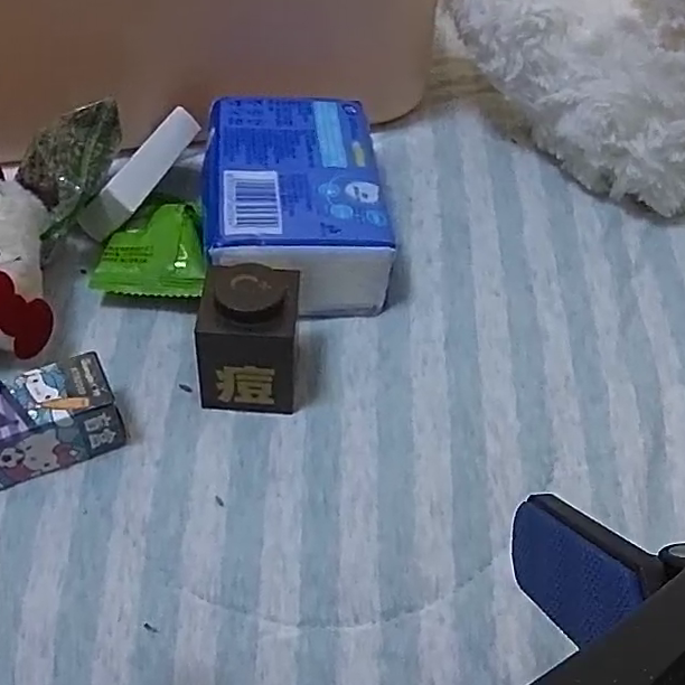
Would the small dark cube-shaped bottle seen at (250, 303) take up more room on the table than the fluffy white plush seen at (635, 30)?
no

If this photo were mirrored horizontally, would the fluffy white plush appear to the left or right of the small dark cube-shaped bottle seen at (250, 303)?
left

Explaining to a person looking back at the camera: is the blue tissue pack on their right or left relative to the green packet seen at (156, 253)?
left

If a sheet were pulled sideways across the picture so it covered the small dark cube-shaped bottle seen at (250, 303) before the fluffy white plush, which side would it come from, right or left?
left

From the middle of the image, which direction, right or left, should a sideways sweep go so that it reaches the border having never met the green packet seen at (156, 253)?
right

